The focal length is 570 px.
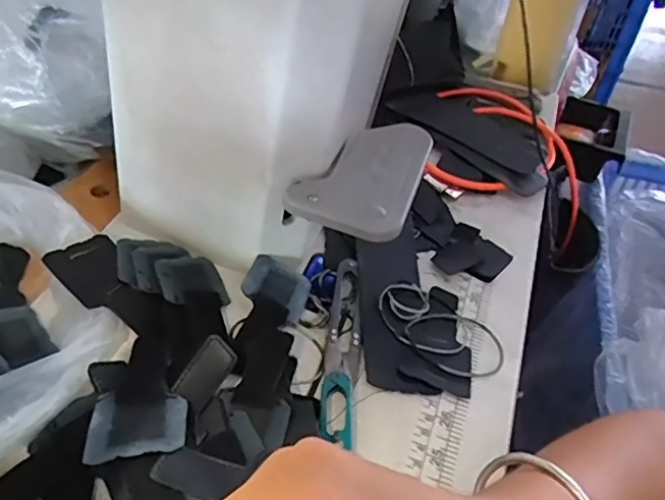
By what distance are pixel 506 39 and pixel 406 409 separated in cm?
45.9

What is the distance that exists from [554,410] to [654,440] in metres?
0.41

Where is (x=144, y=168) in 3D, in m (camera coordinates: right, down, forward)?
(-0.118, -0.051, 0.359)

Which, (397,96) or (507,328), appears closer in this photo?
(507,328)

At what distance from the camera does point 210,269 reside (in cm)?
39.1

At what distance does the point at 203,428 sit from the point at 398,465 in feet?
0.36

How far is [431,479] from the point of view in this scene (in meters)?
0.32

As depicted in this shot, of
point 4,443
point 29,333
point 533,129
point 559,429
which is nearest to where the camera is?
point 4,443

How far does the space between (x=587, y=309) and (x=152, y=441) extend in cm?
52.8

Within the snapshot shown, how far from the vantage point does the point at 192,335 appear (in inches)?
13.67

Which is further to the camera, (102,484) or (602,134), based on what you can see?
(602,134)

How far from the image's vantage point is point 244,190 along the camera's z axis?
34.5 centimetres

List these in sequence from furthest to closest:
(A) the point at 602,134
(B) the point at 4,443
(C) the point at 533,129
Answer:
1. (A) the point at 602,134
2. (C) the point at 533,129
3. (B) the point at 4,443

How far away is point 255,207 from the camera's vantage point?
1.155ft

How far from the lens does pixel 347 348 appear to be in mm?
371

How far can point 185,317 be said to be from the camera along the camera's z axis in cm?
35.1

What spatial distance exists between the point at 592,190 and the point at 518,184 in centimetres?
33.0

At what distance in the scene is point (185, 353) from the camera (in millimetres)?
343

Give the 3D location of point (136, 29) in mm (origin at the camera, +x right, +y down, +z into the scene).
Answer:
(-100, -113, 292)

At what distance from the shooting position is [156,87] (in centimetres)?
31.2

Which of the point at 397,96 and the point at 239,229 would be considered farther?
the point at 397,96

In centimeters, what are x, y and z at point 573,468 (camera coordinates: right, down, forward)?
(11.1, 10.1, 26.4)

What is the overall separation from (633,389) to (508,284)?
0.737 ft
